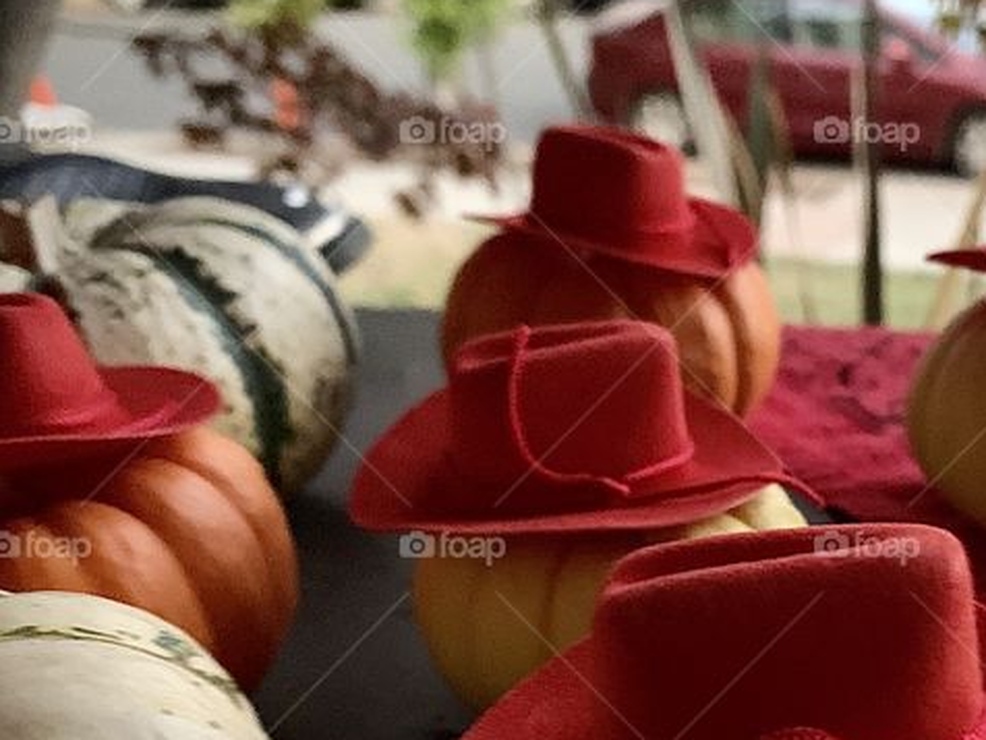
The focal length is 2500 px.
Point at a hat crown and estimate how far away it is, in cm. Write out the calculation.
Pixel: (792, 645)
Endpoints: (597, 658), (974, 633)
Span in pixels = √((974 − 597)² + (658 − 633)²) = 378 px
Actual span ≈ 3.8 cm
Distance = focal length × actual span ÷ span in pixels = 2500 × 3.8 ÷ 378 = 25.1 cm
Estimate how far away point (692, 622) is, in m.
0.25
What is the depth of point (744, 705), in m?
0.25
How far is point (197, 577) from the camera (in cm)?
37.1
